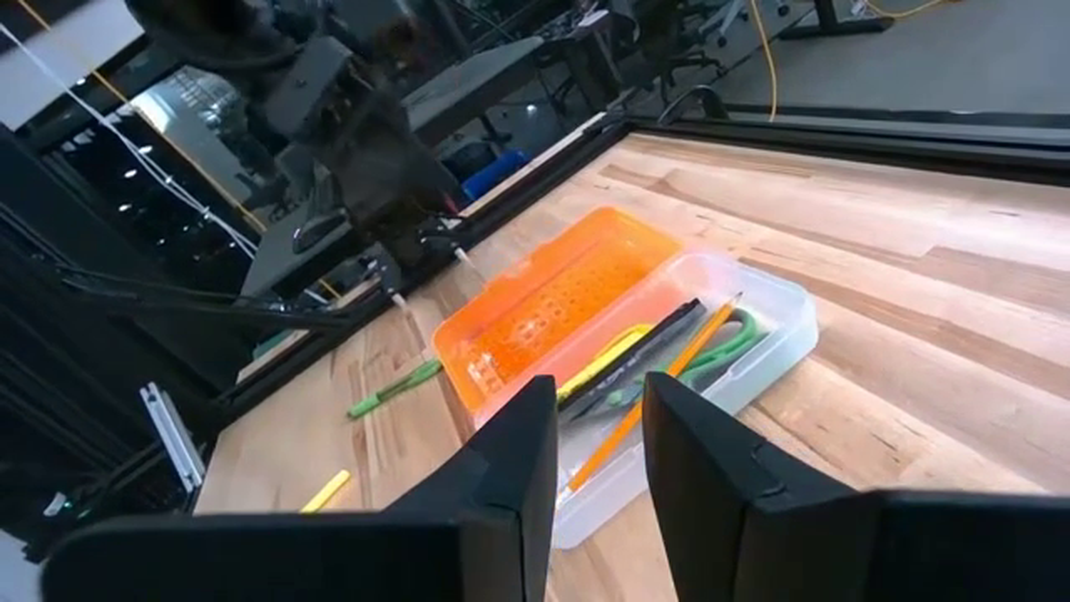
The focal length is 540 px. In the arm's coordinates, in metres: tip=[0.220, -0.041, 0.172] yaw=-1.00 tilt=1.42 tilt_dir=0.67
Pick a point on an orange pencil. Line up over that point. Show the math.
Orange pencil: pixel (723, 315)
Spot straight below the gripper: below the image
Error right in the image ≈ 0.028 m
Error up in the image ≈ 0.220 m
Image right, in the arm's axes = (cos(yaw), sin(yaw)) = (cos(-1.00), sin(-1.00)) = (0.540, -0.841)
Image up, in the arm's axes = (-sin(yaw), cos(yaw)) = (0.841, 0.540)
Move = error right × image right + error up × image up = 0.028 × (0.540, -0.841) + 0.220 × (0.841, 0.540) = (0.200, 0.095) m
New position = tip + move = (0.220, -0.041) + (0.200, 0.095) = (0.420, 0.054) m
Length of the move = √(0.200² + 0.095²) = 0.221 m
Lined up before moving (within 0.02 m)? 0.221 ≥ 0.02, so no
